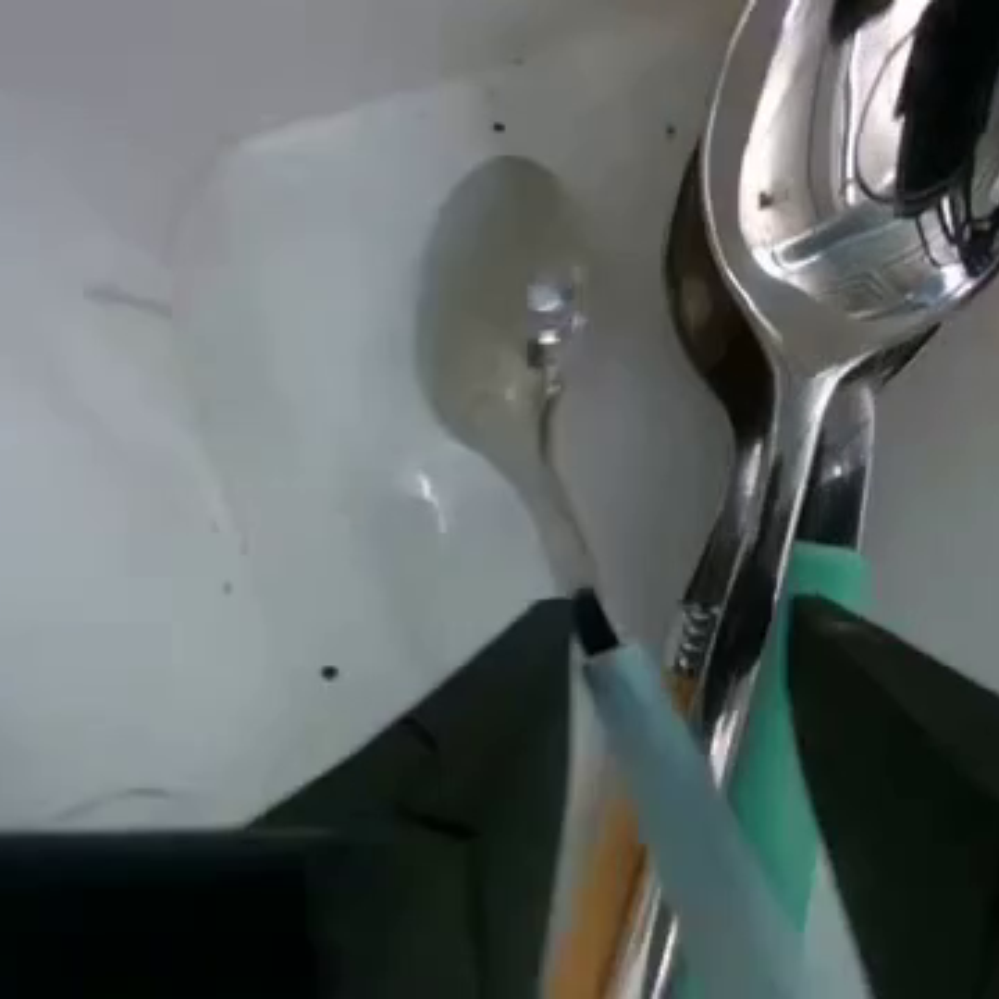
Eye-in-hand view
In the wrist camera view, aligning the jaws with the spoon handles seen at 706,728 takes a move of 0 cm right and 1 cm down.
